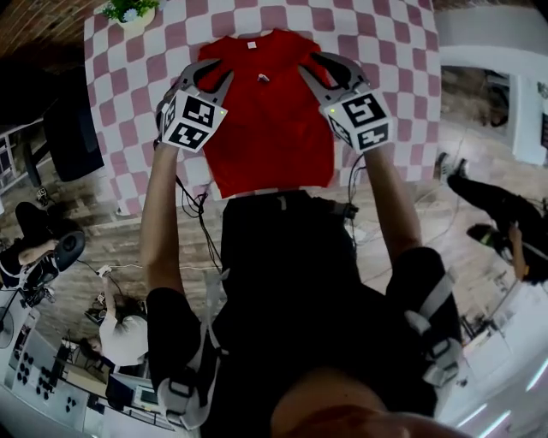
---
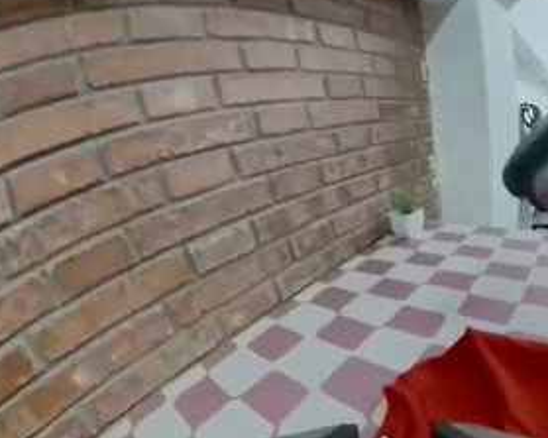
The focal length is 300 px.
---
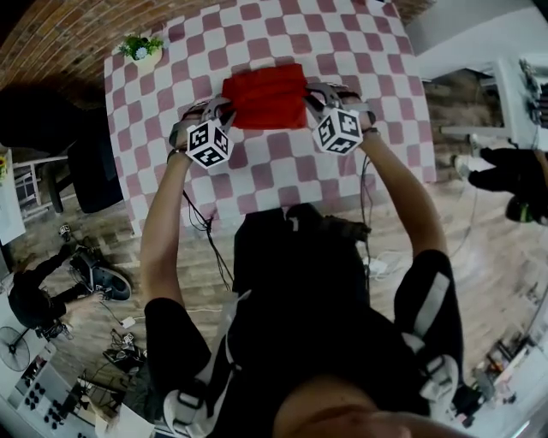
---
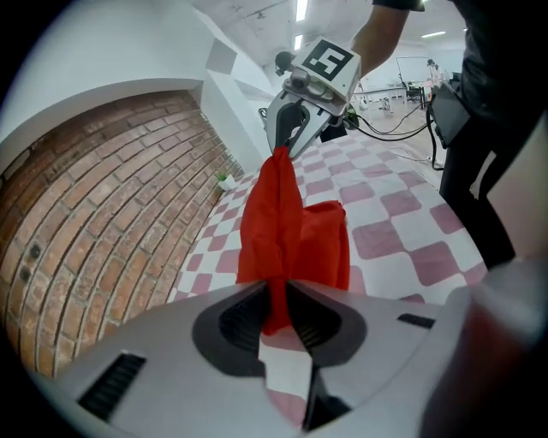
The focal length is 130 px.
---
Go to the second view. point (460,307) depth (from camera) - 371 mm.
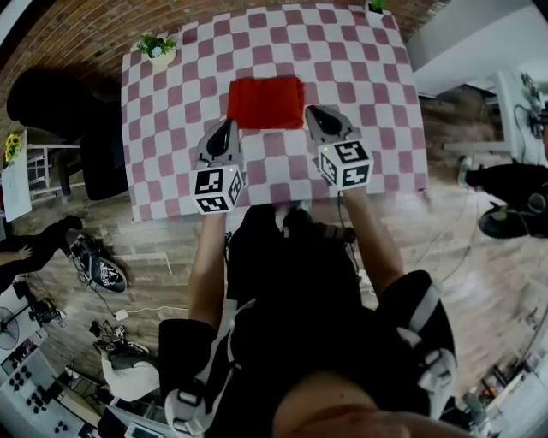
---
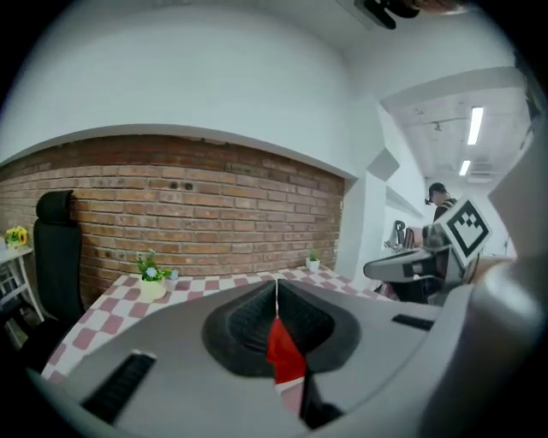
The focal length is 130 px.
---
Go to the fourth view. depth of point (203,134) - 664 mm.
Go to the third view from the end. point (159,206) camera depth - 394 mm.
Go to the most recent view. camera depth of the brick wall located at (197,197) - 551 mm.
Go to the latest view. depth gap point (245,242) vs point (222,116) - 240 mm.
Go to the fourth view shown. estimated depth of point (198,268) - 370 mm.
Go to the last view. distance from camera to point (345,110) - 770 mm.
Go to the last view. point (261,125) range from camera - 510 mm.
